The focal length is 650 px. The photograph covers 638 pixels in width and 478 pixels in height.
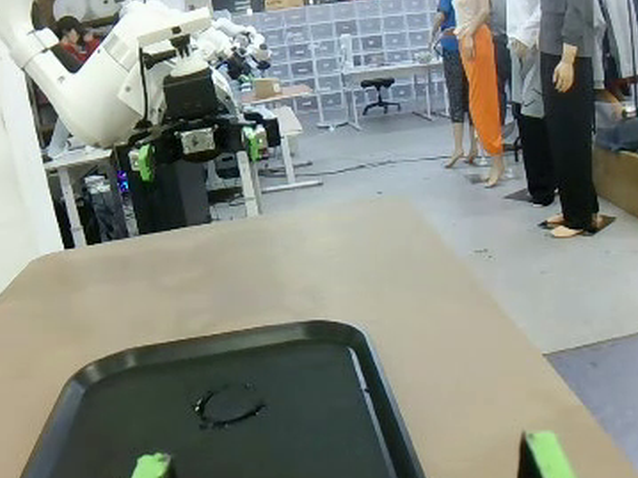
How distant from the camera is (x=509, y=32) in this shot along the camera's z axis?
3948mm

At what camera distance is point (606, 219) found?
11.663 ft

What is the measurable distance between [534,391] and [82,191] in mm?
3590

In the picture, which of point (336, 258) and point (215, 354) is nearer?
point (215, 354)

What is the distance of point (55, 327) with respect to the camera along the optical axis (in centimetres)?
65.8

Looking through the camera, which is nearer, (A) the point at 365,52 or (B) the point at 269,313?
(B) the point at 269,313

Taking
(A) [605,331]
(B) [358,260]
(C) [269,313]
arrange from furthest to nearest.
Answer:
(A) [605,331] > (B) [358,260] > (C) [269,313]

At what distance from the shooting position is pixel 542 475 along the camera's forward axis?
0.370 ft

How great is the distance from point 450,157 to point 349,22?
1.571m

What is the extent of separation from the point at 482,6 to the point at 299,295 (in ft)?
14.320

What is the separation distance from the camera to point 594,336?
235.8 cm

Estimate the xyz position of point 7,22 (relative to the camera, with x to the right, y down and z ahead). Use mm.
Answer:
(-366, -261, 680)

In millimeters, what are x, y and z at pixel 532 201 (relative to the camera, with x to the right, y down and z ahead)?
(1400, -248, 4098)

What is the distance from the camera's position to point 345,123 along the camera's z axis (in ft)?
19.871

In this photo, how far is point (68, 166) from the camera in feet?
9.930

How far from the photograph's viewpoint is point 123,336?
0.606 metres

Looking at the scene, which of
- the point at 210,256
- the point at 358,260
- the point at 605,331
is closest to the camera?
the point at 358,260

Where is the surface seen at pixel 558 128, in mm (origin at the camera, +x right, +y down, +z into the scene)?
(1328, -610, 3390)

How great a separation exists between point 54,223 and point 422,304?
71.78 inches

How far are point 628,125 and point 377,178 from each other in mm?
2087

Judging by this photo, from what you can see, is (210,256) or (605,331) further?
(605,331)

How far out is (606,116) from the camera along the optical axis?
429.4cm

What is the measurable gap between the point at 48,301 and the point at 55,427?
0.344m
